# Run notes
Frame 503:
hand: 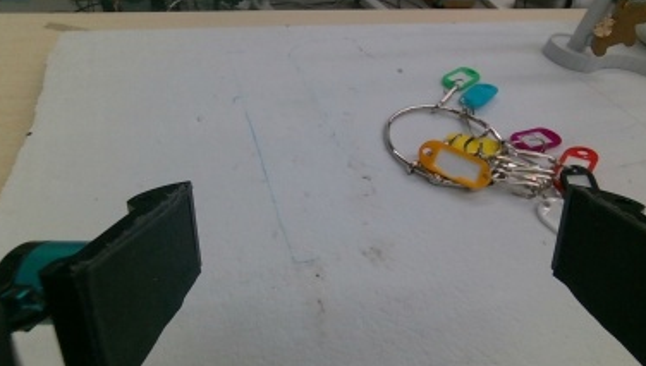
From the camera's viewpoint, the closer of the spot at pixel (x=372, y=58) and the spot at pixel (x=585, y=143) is the spot at pixel (x=585, y=143).
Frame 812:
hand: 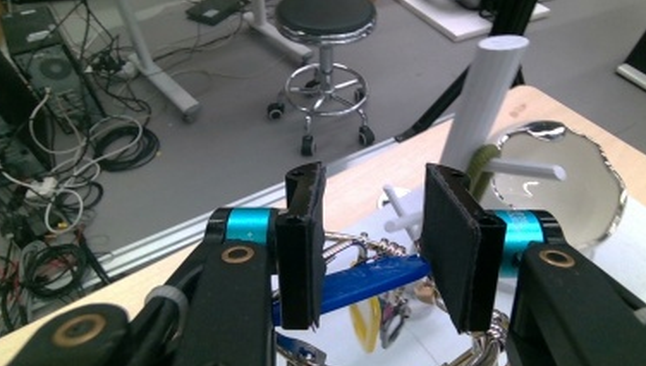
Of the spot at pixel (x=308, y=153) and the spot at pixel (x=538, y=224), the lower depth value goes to the spot at pixel (x=538, y=224).
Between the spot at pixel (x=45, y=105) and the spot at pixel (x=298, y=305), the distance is 160 cm.
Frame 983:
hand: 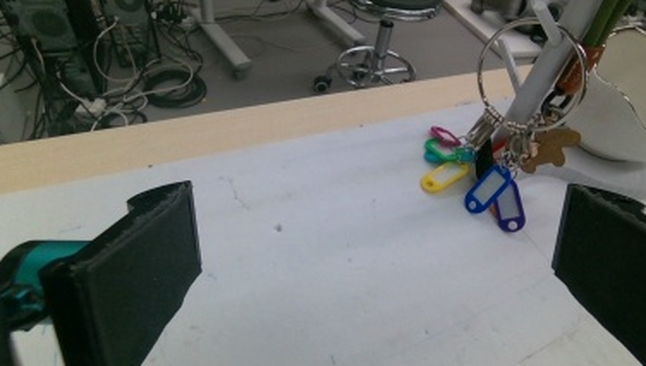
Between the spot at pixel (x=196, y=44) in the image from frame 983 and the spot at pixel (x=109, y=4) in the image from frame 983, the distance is 39 cm.
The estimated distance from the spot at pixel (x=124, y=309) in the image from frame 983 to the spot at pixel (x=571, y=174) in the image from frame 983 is 40 cm.
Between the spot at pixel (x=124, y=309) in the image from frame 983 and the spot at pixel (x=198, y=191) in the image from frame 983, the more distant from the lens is the spot at pixel (x=198, y=191) in the image from frame 983.
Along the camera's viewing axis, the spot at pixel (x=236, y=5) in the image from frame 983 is 193 cm out.
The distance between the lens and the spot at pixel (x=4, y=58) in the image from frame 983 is 142 cm.
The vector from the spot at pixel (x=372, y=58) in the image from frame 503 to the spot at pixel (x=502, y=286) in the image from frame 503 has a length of 23 cm.
